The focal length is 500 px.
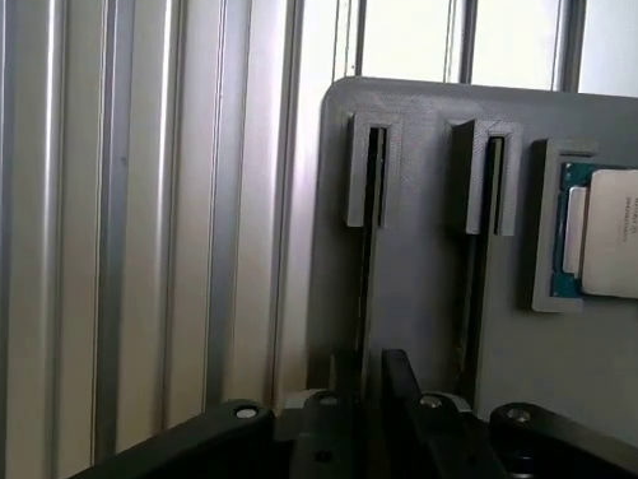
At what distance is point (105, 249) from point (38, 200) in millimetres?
29

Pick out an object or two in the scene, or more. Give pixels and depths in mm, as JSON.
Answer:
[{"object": "slotted grey holder", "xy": [422, 227], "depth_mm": 175}, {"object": "processor", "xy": [634, 229], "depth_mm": 162}]

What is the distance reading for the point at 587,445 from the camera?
9.0cm

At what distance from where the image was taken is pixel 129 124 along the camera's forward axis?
17.9 cm

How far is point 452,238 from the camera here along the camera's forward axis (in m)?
0.175

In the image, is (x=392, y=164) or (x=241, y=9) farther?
(x=241, y=9)

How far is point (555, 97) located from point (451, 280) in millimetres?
74

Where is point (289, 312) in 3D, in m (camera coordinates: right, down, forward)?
(-0.011, 0.027, 0.184)

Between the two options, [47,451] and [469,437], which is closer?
[469,437]

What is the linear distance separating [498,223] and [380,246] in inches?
1.63

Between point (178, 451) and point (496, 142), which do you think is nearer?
point (178, 451)

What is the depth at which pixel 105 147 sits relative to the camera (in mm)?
181

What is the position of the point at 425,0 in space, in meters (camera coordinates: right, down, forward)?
(0.038, -0.085, 0.175)

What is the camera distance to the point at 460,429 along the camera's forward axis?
0.314 ft

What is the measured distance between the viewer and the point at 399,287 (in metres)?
0.177

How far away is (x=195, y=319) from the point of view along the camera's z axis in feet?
0.609

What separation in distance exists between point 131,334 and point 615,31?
0.685 ft

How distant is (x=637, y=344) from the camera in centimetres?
18.0
